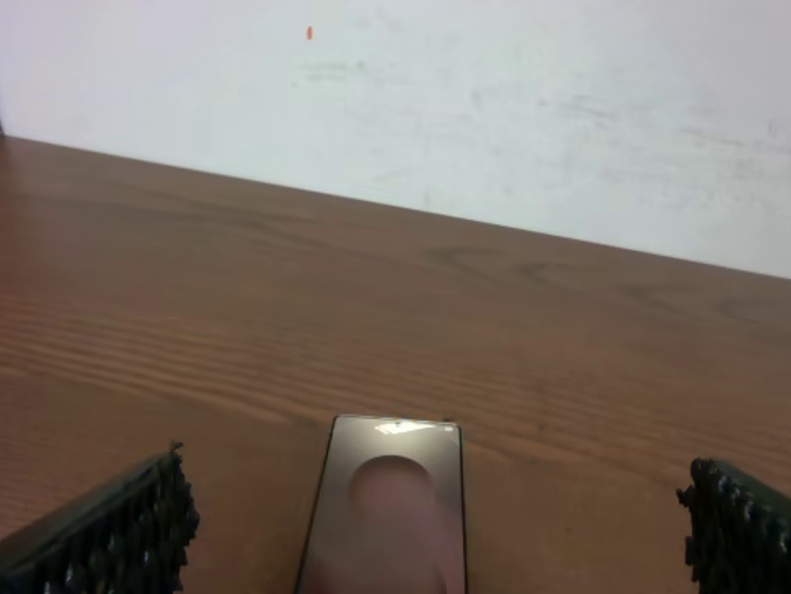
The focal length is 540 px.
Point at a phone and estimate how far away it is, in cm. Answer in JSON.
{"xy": [386, 535], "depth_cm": 26.4}
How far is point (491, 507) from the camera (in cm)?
29.0
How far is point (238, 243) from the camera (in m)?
0.48
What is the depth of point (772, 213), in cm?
59.8
